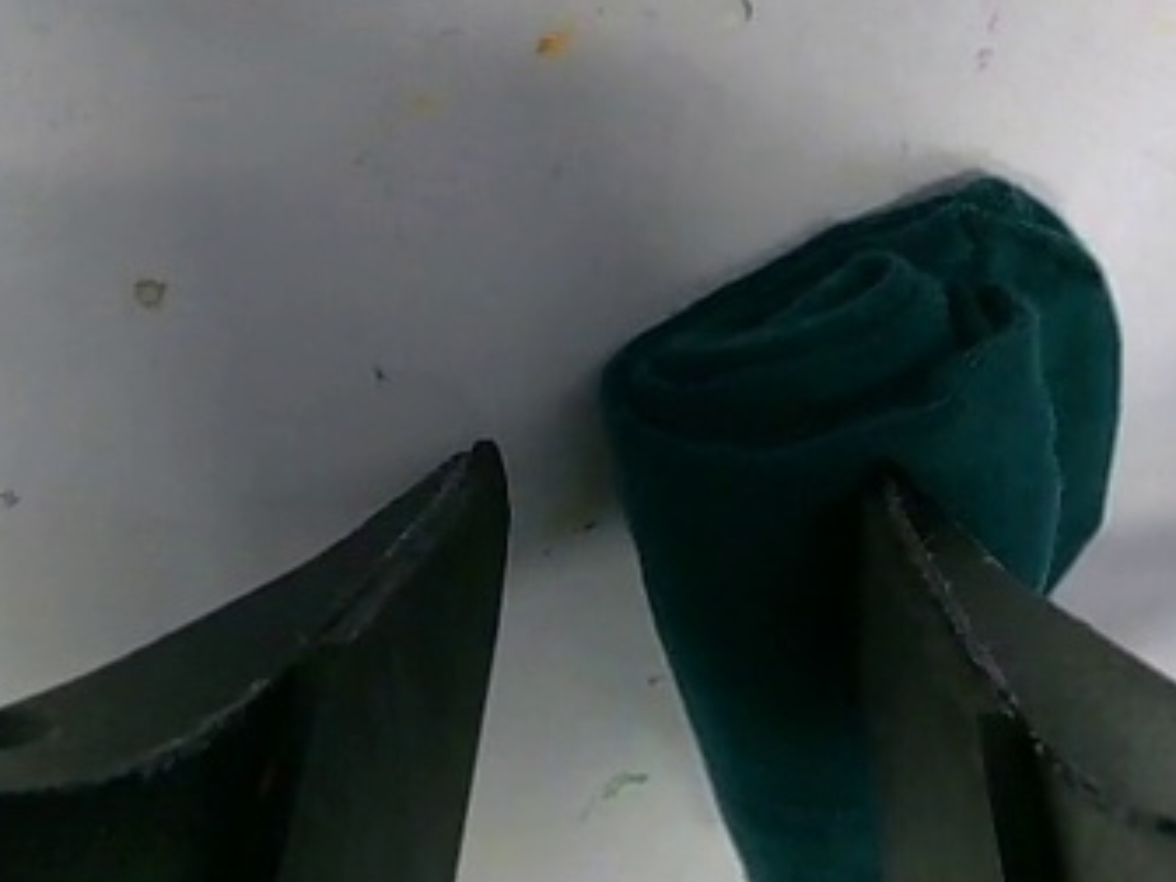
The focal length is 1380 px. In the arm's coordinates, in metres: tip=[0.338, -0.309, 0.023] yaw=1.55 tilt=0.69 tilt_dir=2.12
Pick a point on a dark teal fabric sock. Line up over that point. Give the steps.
Dark teal fabric sock: pixel (936, 341)
Where the gripper would land: (671, 486)
Offset right in the image ~ 0.027 m
Offset up in the image ~ 0.015 m
Image right, in the arm's axes = (cos(yaw), sin(yaw)) = (cos(1.55), sin(1.55)) = (0.021, 1.000)
Image up, in the arm's axes = (-sin(yaw), cos(yaw)) = (-1.000, 0.021)
Move = offset right * image right + offset up * image up = 0.027 * (0.021, 1.000) + 0.015 * (-1.000, 0.021) = (-0.014, 0.027) m
Target = tip + move = (0.338, -0.309) + (-0.014, 0.027) = (0.324, -0.282) m
Length of the move = sqrt((-0.014)**2 + 0.027**2) = 0.030 m
Already lined up (within 0.02 m)? 0.030 >= 0.02, so no
